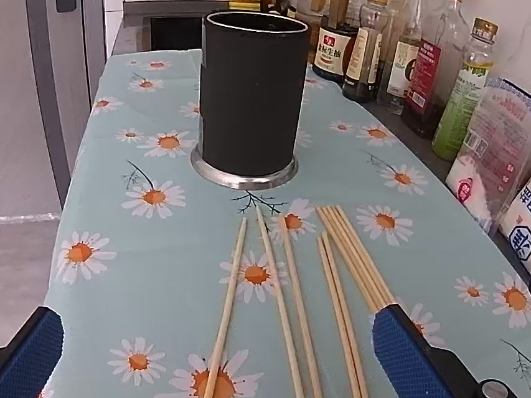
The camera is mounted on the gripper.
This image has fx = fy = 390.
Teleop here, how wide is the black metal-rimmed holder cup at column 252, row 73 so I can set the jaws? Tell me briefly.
Just about 4.0 inches.

